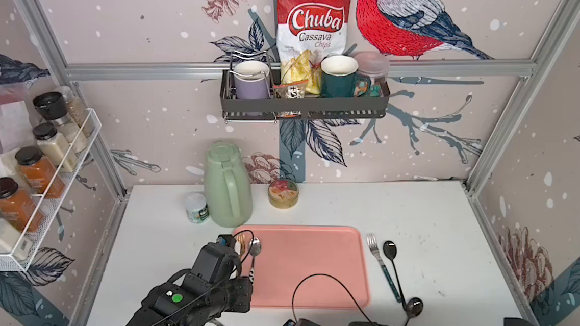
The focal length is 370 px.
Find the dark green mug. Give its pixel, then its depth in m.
(339, 78), 0.810 m
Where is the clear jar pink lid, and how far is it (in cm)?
(374, 65), 86.3 cm
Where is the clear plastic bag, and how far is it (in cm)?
(7, 110), 70.8 cm
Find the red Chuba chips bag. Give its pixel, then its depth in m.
(316, 20), 0.806 m
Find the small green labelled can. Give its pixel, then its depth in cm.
(197, 210), 110.9 cm
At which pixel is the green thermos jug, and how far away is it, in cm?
(228, 183), 95.8 cm
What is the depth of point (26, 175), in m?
0.721
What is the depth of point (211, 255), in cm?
59.4
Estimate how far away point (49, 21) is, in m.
0.861
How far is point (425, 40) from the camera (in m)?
0.931
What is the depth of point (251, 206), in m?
1.166
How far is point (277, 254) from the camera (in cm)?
106.5
